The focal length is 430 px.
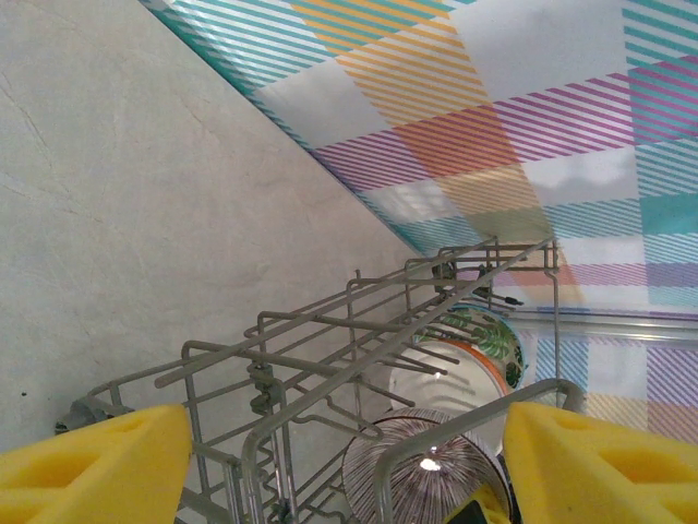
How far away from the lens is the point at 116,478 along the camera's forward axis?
65 millimetres

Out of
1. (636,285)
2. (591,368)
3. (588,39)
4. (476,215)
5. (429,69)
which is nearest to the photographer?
(588,39)

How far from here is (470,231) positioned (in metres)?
0.54

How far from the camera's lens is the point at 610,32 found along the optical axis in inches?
9.81

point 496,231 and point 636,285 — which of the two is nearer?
point 496,231

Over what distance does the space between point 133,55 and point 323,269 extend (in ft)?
0.76

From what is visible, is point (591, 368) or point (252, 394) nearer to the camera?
point (252, 394)

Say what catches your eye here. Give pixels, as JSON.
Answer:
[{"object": "striped bowl", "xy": [425, 480]}]

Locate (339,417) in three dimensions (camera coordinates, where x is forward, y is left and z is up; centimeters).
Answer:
(41.8, 0.3, -15.1)

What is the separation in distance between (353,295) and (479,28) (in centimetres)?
26.6

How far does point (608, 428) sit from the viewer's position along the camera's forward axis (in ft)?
0.24

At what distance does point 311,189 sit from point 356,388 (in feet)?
0.67

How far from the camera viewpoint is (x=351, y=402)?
0.43 metres

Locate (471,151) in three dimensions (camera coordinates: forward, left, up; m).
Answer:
(0.386, -0.116, 0.101)

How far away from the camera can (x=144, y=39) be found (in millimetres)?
275

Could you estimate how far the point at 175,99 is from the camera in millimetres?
292

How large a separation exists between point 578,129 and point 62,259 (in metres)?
0.37

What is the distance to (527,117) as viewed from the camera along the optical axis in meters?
0.33
